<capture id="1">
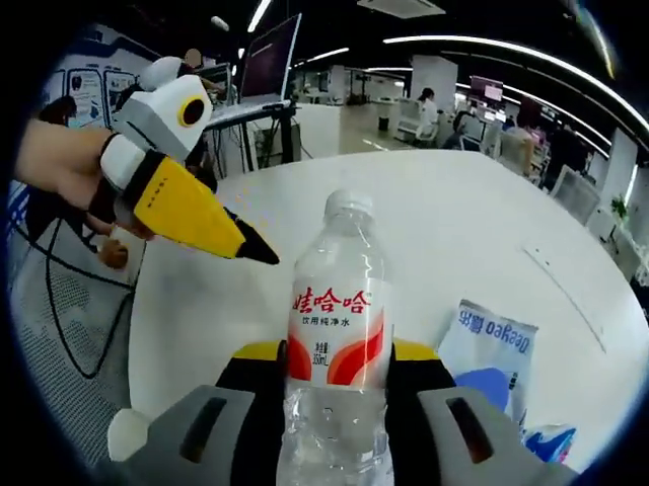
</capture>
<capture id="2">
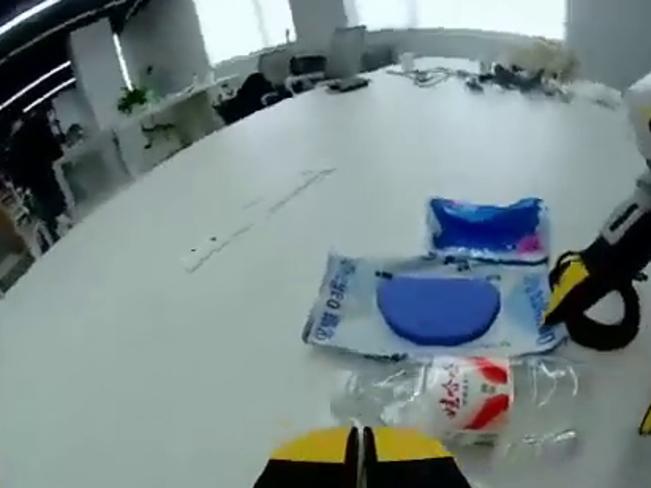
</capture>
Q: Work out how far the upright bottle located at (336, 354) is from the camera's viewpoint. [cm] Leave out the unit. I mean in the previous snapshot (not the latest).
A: 8
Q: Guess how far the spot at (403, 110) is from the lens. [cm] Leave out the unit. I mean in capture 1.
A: 256
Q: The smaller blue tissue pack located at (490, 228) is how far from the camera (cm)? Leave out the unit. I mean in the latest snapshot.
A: 33
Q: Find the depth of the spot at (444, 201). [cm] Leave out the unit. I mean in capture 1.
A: 36
